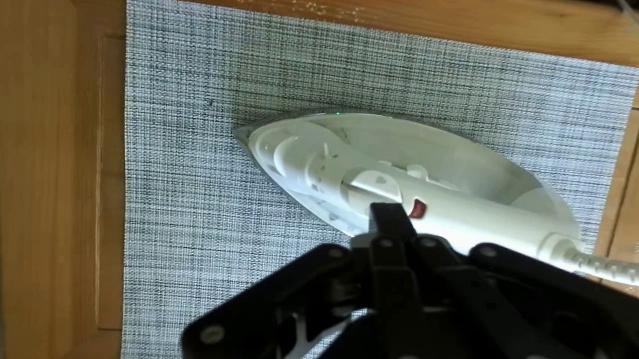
distance camera the white iron at x=479, y=219
Use m. Roughly is fine. 0.21
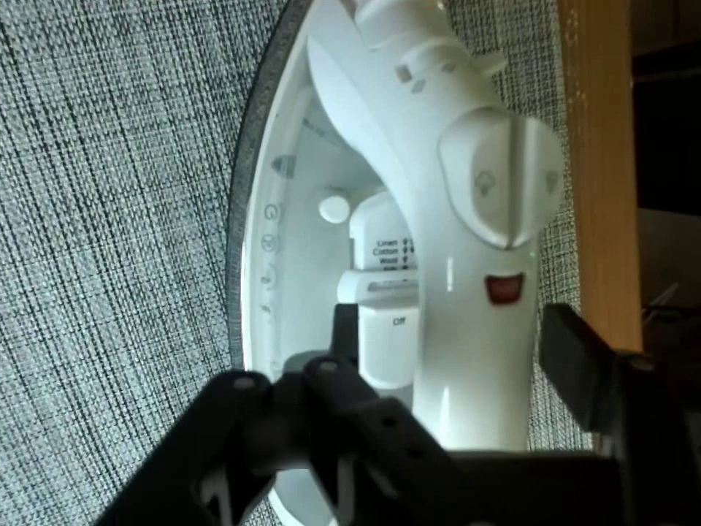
distance camera the steam button at x=481, y=183
Use m. Roughly is fine. 0.12
